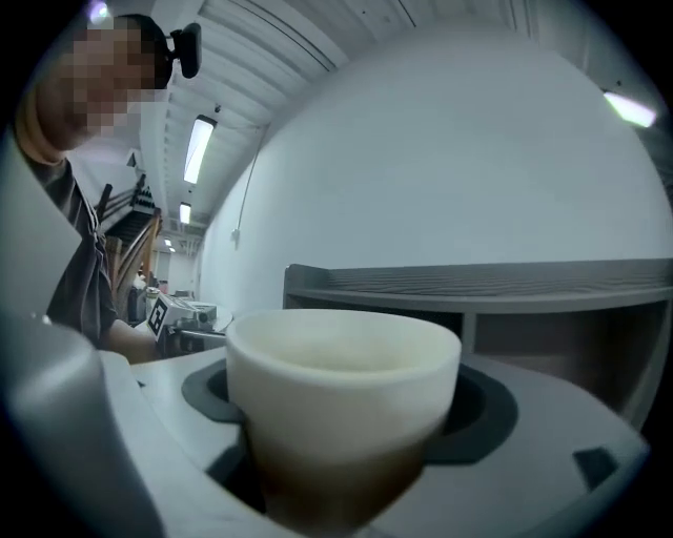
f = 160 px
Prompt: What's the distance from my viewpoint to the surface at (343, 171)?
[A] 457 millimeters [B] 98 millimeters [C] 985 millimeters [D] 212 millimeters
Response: [A] 457 millimeters

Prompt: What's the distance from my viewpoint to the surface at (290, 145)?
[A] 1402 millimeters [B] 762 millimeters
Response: [B] 762 millimeters

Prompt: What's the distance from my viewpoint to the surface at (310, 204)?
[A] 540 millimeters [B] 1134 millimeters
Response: [A] 540 millimeters

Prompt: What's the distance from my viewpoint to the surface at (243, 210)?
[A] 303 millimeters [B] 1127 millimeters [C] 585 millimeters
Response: [B] 1127 millimeters

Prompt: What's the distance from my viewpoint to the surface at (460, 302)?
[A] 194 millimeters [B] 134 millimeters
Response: [B] 134 millimeters

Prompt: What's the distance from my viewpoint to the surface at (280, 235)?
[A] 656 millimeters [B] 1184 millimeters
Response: [A] 656 millimeters

